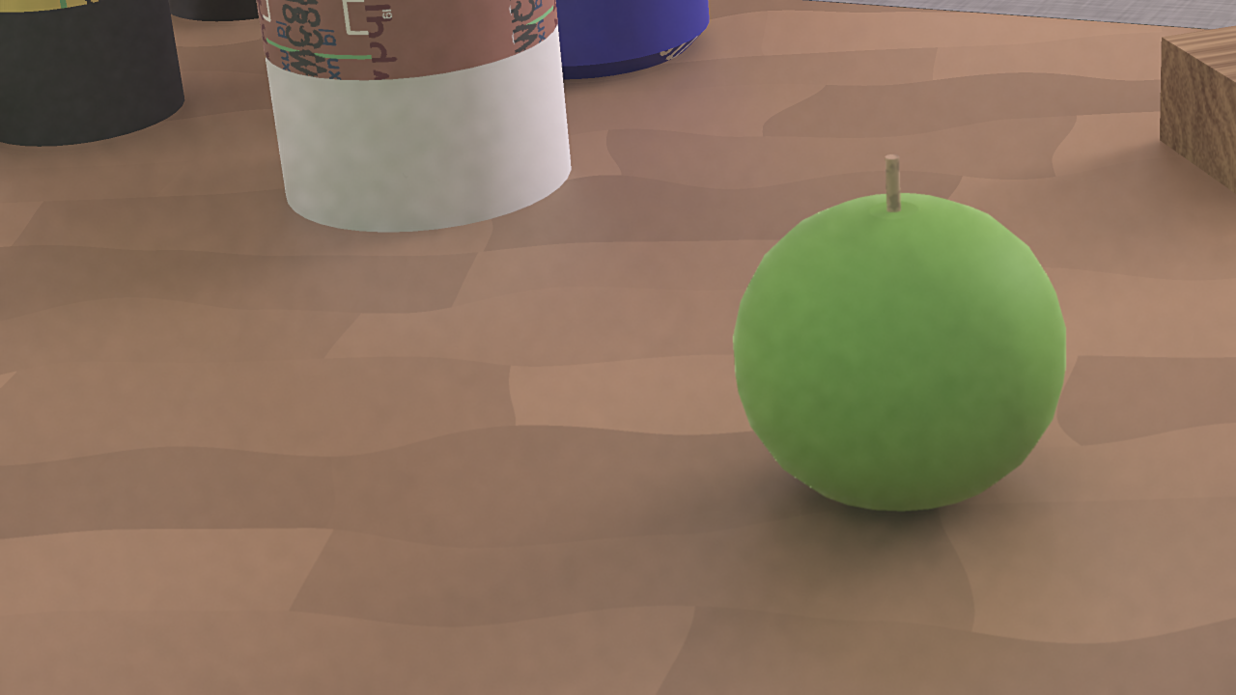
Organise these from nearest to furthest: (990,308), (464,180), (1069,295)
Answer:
(990,308) < (1069,295) < (464,180)

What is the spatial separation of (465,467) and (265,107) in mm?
251

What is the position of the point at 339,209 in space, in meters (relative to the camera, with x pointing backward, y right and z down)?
(-0.580, -0.070, -0.035)

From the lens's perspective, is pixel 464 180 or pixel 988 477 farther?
pixel 464 180

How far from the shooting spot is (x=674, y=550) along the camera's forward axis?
1.379ft

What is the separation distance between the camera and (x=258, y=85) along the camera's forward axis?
0.70m

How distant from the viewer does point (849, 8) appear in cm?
72.1

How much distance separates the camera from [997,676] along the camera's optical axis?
37.5cm

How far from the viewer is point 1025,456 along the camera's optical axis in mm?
415

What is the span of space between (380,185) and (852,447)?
0.21m

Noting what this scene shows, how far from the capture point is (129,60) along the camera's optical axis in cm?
65.9

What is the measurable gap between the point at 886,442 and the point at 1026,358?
2.9cm

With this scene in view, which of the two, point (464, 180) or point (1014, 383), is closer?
point (1014, 383)

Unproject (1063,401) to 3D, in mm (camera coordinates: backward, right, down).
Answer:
(-462, 90, 11)

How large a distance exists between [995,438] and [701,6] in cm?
31.2

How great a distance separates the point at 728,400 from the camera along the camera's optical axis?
0.47 m

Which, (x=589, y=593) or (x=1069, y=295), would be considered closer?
(x=589, y=593)

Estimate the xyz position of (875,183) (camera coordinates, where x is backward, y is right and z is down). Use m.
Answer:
(-0.581, 0.065, -0.041)

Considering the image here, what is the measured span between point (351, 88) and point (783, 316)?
7.60 inches

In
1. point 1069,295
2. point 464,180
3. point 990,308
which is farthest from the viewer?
point 464,180

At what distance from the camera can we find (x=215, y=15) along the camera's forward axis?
765 millimetres

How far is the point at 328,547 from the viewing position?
43.2cm

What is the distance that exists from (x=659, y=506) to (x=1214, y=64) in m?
0.21
